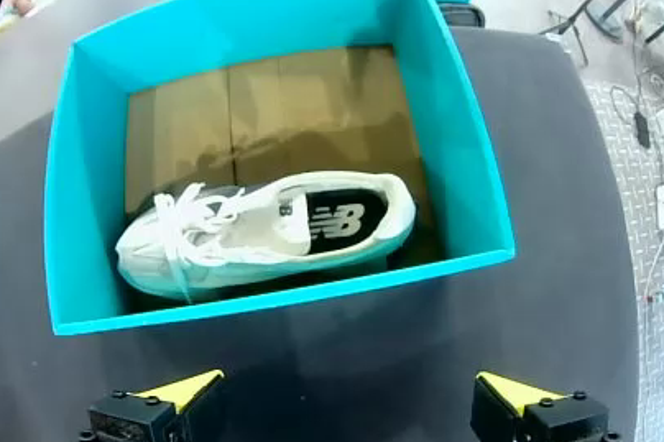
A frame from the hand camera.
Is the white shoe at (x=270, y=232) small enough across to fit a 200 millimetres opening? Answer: Yes
